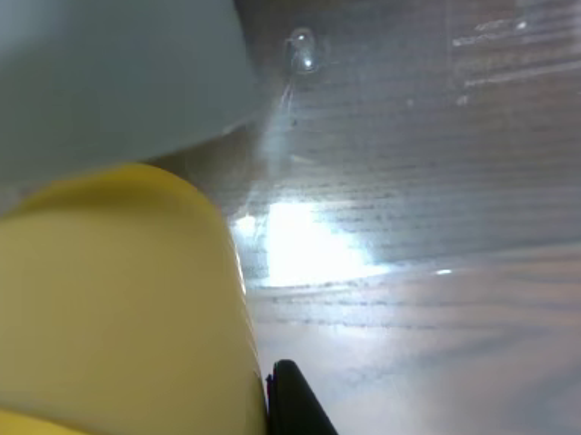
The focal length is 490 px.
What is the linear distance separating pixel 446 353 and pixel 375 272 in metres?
0.048

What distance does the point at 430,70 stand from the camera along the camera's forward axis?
14.6 centimetres

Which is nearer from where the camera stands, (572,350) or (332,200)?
(332,200)

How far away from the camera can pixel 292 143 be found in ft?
0.513

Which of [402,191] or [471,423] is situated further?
[471,423]

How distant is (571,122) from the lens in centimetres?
15.4

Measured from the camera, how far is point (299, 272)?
179mm

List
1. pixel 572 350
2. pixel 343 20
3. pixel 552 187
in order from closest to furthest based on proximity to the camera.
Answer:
pixel 343 20
pixel 552 187
pixel 572 350

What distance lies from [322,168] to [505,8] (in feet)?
0.222

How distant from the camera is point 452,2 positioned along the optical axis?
0.452ft

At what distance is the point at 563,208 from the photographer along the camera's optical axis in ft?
0.548

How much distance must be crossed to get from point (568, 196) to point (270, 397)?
0.430 ft

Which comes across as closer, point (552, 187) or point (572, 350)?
point (552, 187)

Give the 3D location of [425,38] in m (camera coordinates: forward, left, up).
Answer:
(0.142, -0.038, 0.051)

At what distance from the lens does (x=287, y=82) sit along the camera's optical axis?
14.7 cm

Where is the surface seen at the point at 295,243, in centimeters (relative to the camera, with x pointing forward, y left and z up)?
(17.3, -0.1, -0.9)

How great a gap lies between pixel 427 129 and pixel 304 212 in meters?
0.047

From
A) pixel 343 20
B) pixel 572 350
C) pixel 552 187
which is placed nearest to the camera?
pixel 343 20

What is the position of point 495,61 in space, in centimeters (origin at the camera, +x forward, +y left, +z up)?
(14.5, -5.8, 4.5)

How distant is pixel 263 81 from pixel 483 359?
0.447 feet

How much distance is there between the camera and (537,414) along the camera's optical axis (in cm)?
21.0

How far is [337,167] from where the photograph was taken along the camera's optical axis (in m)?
0.160

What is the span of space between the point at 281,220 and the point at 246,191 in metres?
0.016
